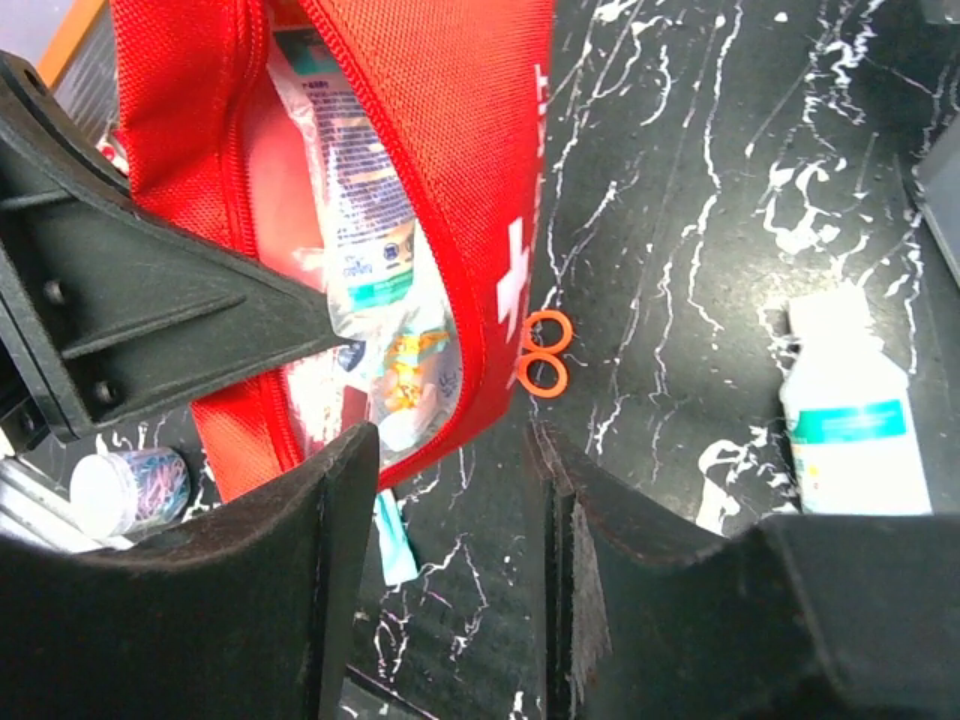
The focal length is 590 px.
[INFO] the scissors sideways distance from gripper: 41 mm right
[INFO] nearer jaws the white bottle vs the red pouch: the red pouch
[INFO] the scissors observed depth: 319 mm
